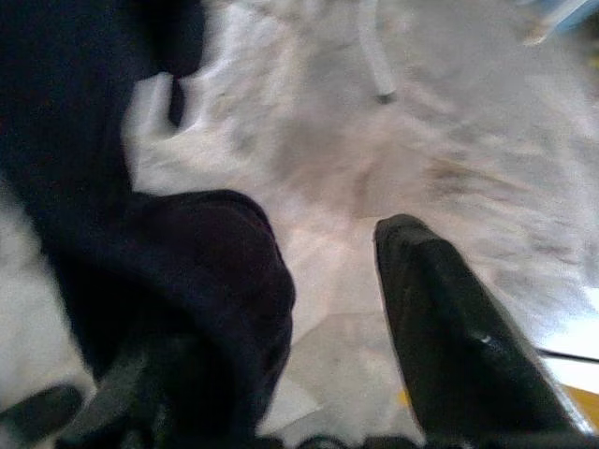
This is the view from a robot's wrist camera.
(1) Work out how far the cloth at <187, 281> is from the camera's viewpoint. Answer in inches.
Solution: About 2.7 in.
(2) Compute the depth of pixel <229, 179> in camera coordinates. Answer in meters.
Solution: Looks like 0.806 m.
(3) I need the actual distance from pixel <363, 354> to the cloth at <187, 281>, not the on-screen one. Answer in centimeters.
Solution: The distance is about 82.1 cm.
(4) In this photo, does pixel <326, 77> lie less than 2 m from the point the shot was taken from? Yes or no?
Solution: yes
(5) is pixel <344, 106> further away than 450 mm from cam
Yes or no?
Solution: yes
